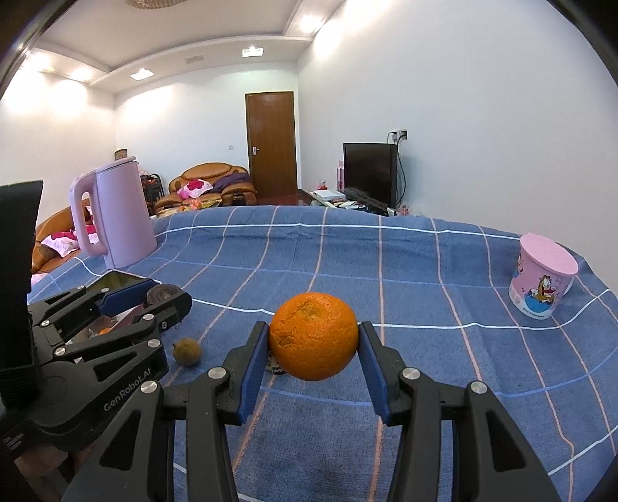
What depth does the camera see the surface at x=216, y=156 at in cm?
358.8 cm
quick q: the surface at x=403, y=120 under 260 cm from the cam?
yes
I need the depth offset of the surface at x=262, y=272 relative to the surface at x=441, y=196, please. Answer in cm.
-85.2 cm
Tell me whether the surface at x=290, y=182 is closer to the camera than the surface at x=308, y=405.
no
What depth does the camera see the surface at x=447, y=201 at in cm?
115.1 cm
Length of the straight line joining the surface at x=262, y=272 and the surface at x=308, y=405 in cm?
21.1 cm
